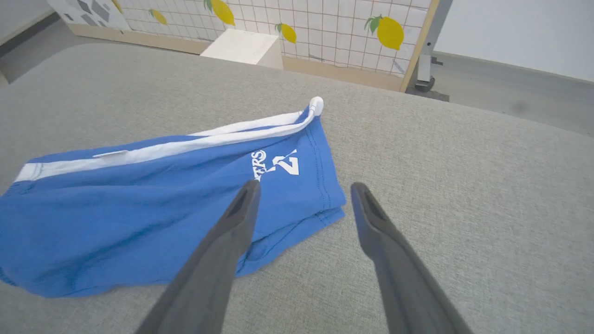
Q: Estimate the camera's range to the small white label near (x=108, y=154).
A: I'd estimate 21.9 cm.
Q: Okay, how far behind the spot at (x=100, y=223) does the spot at (x=107, y=121) sit?
A: It's 12.1 cm farther away.
Q: The small white label near (x=108, y=154) is how far from the spot at (x=284, y=169)?
A: ~17.3 cm
Q: Depth reading at the spot at (x=348, y=148)?
A: Depth: 25.3 cm.
Q: In this photo, does the spot at (x=550, y=18) lie less than 30 cm from the point the shot was taken from? Reply YES or NO.
A: NO
Q: Looking at this photo, what's the depth of the spot at (x=284, y=169)?
A: Estimated at 21.8 cm.
